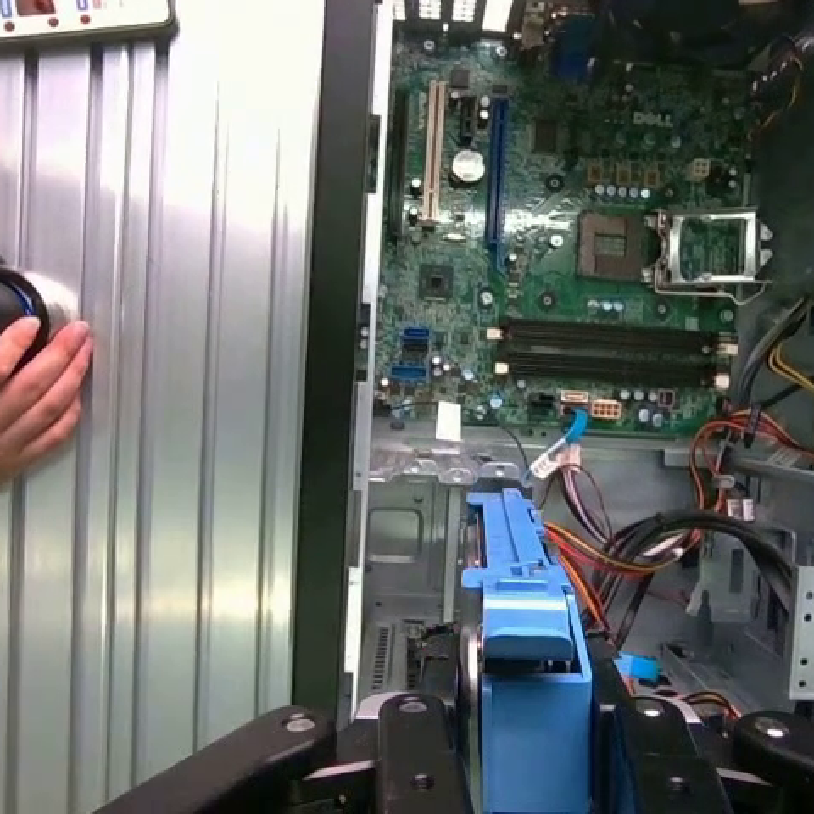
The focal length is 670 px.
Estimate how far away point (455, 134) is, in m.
0.43
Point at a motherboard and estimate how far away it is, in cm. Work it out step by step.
Pixel: (533, 168)
Opposite edges: (553, 425), (575, 54)
Apparent size = √((575 - 553)² + (425 - 54)²) = 372 px
Actual size ≈ 23.6 cm
Depth = focal length × actual size / apparent size = 670 × 23.6 / 372 = 42.5 cm
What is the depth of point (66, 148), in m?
0.43
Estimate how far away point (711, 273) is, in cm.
43.5
